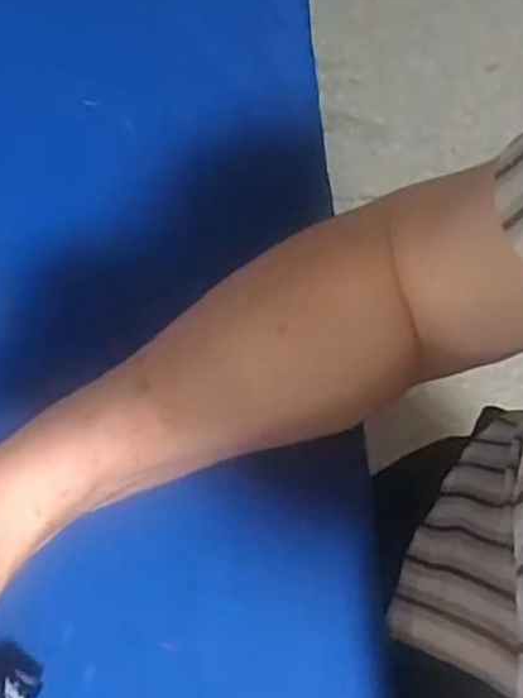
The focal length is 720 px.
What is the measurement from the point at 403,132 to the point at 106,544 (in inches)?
48.20

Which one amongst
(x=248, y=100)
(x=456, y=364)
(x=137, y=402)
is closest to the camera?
(x=137, y=402)

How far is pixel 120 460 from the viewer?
11.79 inches

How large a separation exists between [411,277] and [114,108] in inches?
9.36

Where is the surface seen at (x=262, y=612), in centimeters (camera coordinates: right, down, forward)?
(0.0, 13.2, 35.8)

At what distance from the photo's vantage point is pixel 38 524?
0.27m

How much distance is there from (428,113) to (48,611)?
131.2 cm

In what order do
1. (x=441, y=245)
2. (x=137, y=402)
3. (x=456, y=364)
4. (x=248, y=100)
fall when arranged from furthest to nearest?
(x=248, y=100), (x=456, y=364), (x=441, y=245), (x=137, y=402)

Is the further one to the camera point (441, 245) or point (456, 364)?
point (456, 364)

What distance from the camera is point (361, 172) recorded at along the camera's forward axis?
137.3 cm

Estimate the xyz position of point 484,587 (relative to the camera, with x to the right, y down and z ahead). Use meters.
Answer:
(0.110, 0.118, 0.356)

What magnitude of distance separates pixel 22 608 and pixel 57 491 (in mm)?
106

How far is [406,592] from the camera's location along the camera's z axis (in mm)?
385

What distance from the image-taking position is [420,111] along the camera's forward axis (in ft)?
4.73

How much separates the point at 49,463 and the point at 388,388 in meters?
0.17

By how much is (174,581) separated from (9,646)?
0.281ft

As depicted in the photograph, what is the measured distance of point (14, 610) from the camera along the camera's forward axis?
350mm

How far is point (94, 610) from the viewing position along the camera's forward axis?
353 millimetres

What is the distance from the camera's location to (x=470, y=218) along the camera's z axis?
33.8 centimetres

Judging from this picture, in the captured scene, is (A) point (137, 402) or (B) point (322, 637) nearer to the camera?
(A) point (137, 402)

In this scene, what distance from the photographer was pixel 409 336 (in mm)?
352

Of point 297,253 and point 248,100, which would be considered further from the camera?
point 248,100

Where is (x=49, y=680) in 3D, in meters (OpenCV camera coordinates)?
(-0.102, 0.161, 0.341)
